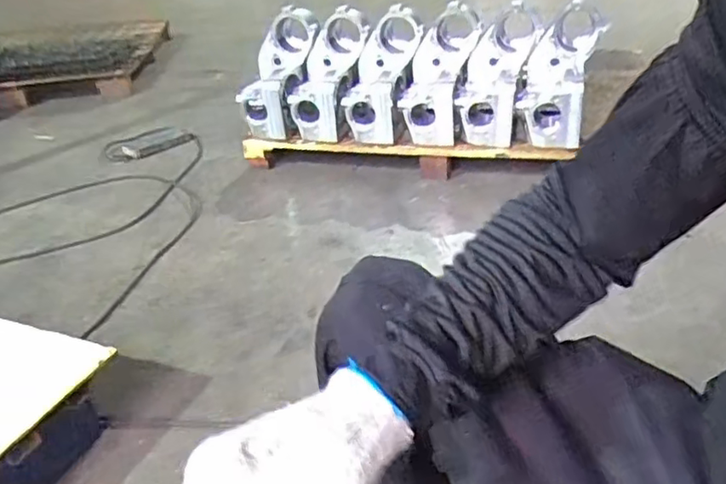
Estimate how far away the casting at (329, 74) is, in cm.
183.5
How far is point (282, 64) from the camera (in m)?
1.806
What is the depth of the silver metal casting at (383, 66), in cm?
176.9
